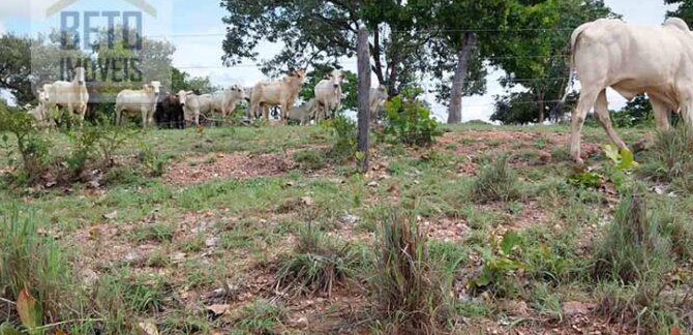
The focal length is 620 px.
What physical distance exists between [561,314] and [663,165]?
2902 mm

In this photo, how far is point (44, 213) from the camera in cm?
494

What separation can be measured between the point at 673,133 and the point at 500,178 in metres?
1.89

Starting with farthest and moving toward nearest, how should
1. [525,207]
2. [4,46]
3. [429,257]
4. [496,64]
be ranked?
[4,46]
[496,64]
[525,207]
[429,257]

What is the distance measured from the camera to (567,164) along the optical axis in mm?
6216

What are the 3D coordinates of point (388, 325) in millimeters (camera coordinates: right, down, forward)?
(200, 752, 2971)

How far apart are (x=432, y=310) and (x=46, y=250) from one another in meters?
1.87

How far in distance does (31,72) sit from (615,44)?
2797cm

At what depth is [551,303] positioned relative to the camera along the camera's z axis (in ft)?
10.6

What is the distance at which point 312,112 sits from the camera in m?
17.7

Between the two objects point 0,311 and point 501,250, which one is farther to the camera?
point 501,250

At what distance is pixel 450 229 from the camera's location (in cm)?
431

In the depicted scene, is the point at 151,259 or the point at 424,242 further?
the point at 151,259

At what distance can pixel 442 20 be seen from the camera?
17.2 metres

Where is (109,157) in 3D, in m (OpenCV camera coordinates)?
(-2.47, -0.10, 6.53)

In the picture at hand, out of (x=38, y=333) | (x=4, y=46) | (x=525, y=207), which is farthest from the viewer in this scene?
(x=4, y=46)

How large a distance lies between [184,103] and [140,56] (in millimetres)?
7201

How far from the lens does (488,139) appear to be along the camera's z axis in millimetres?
7936

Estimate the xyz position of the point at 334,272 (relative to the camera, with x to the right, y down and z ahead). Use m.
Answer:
(-0.07, 0.59, 3.49)

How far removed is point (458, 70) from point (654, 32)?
1076 centimetres

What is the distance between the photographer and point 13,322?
2843mm

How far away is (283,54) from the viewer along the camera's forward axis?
74.3ft

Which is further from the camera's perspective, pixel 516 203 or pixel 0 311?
pixel 516 203
